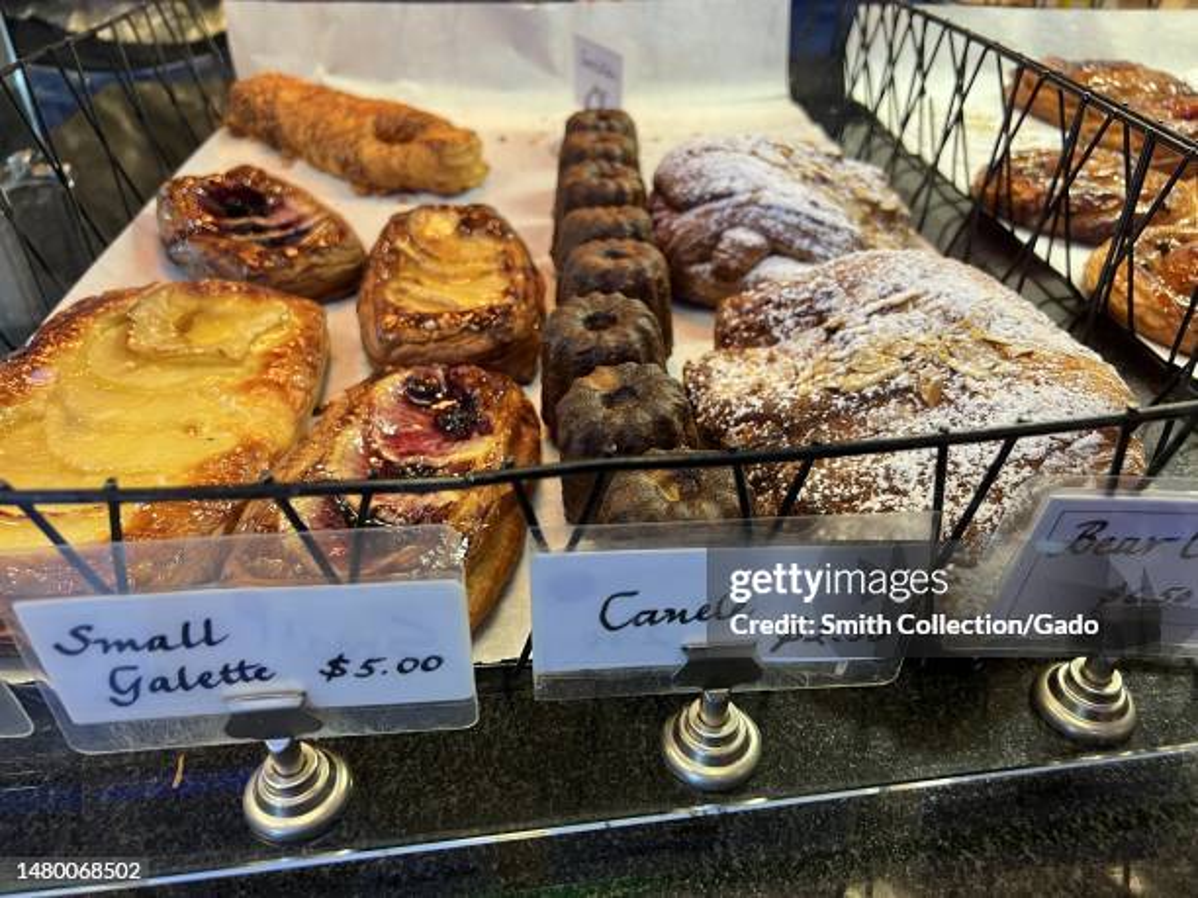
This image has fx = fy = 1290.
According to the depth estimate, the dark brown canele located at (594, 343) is 422mm from the camera.
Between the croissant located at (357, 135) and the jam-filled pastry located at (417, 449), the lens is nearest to the jam-filled pastry.
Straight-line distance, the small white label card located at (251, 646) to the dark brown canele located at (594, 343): 174mm.
